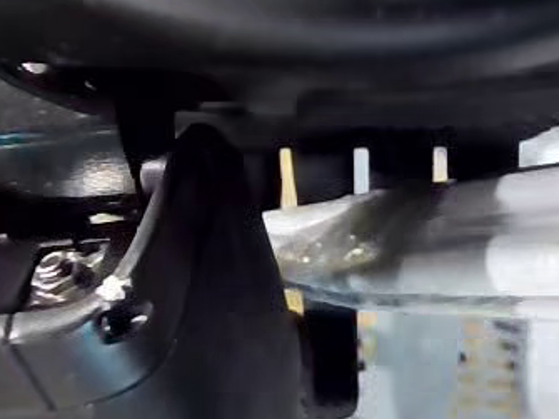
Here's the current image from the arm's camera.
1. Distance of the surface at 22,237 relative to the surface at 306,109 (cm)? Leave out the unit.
4.1
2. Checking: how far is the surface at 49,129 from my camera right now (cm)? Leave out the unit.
6.2
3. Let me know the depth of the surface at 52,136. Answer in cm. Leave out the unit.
6.2
